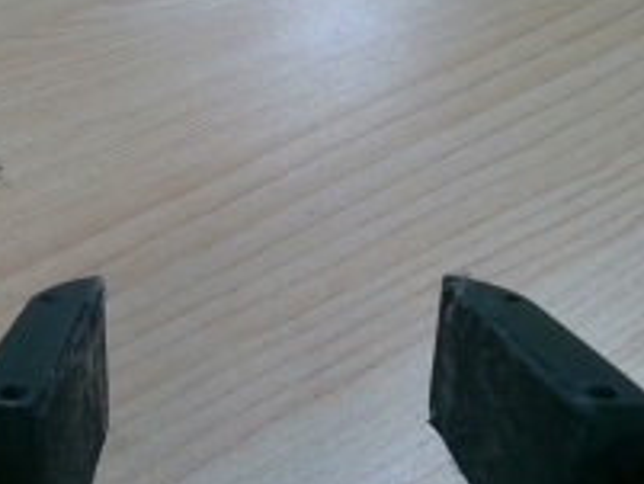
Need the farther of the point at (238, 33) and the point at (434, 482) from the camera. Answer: the point at (238, 33)
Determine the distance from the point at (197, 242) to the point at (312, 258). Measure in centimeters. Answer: 3.1cm
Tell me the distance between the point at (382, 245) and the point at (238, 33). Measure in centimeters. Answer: 10.4cm
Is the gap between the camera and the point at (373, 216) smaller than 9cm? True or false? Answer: false
